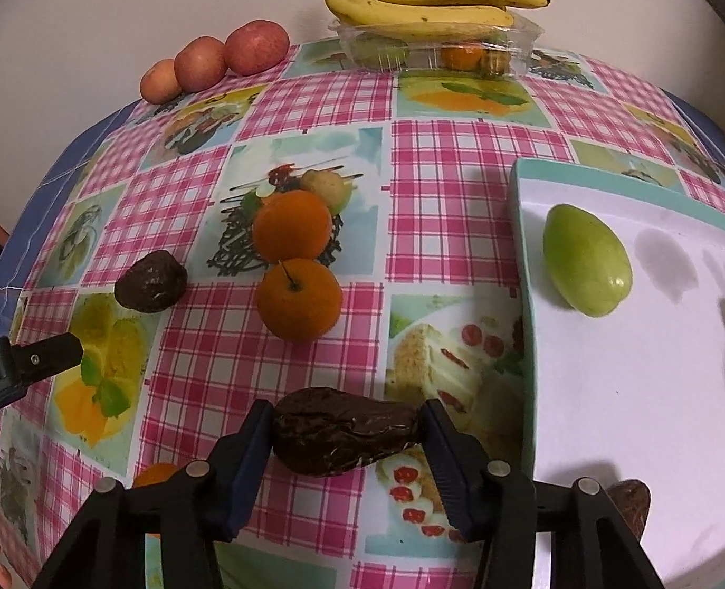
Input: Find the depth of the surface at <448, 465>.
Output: ~79 millimeters
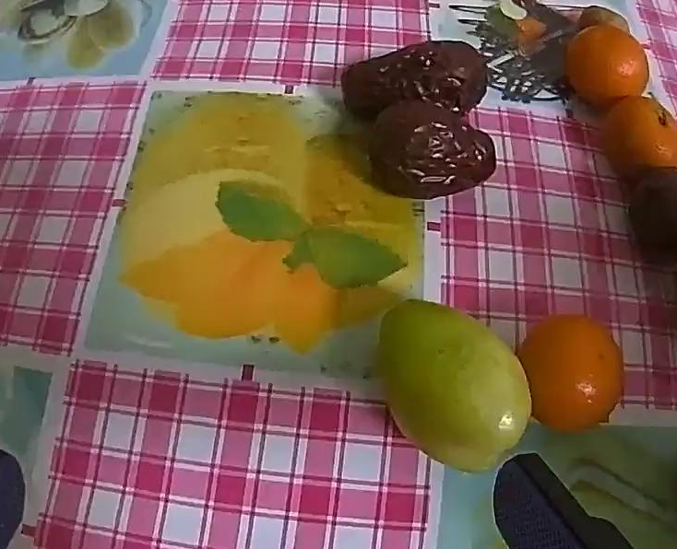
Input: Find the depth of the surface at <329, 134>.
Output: ~221 millimeters
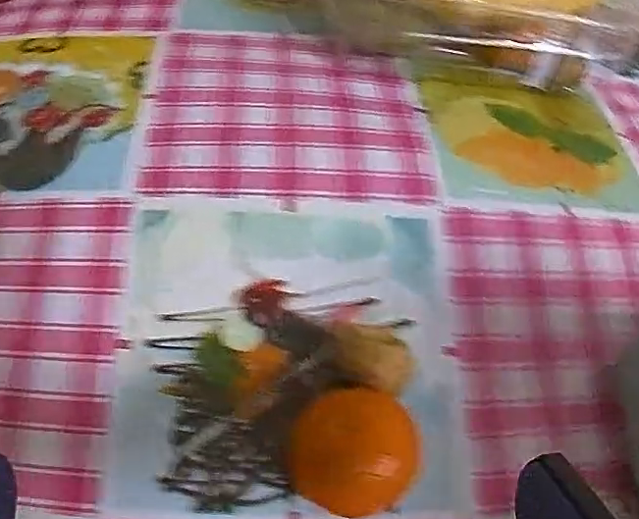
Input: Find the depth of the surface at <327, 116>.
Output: ~273 millimeters
